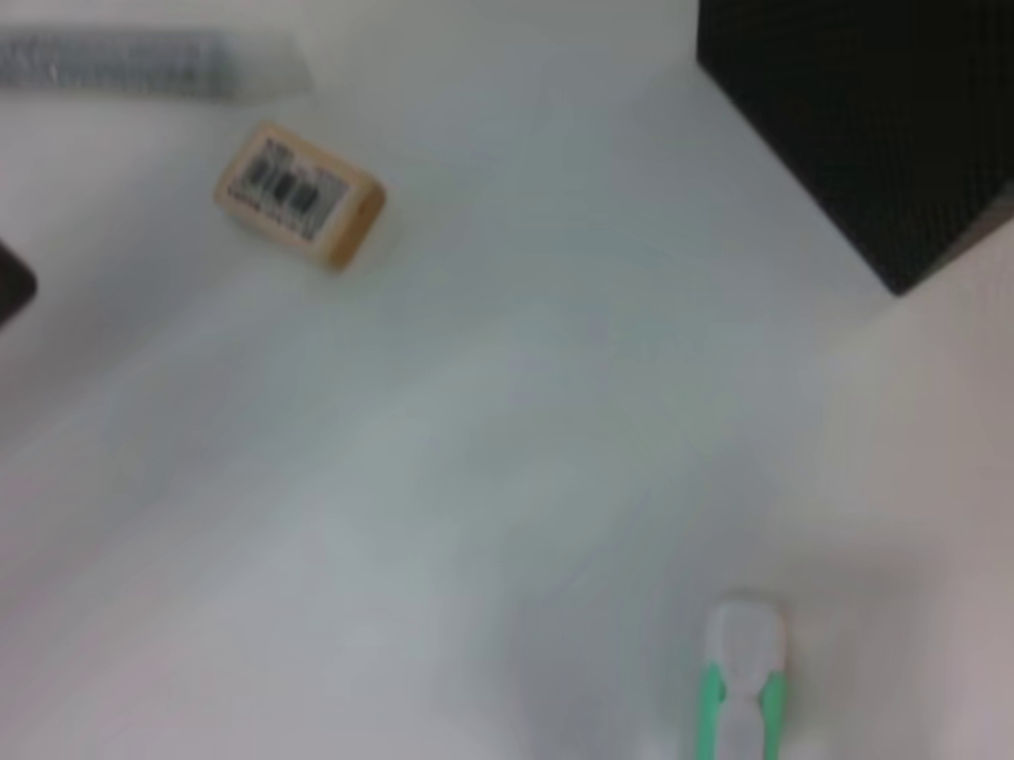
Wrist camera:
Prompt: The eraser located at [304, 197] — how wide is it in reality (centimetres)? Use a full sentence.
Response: To grasp the eraser located at [304, 197], the gripper must open about 2.3 centimetres.

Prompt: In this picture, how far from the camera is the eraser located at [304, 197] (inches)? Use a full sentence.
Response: The depth of the eraser located at [304, 197] is 8.4 inches.

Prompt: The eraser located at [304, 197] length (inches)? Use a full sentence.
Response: The estimate for the length of the eraser located at [304, 197] is 1.3 inches.

